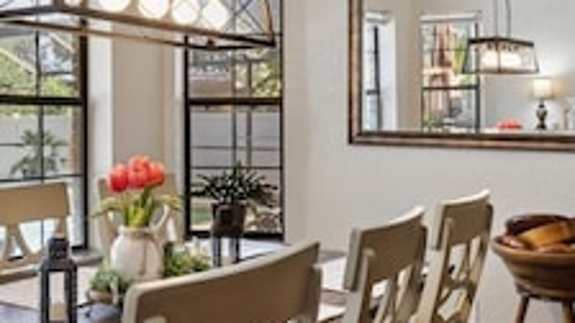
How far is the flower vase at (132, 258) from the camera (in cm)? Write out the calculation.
Edge pixels: (135, 227), (135, 283)
Real span ≈ 15.5 cm
Span in pixels = 283 - 227 = 56 px
Focal length ≈ 760 px
Depth = focal length × real span / span in pixels = 760 × 15.5 / 56 = 210.4 cm
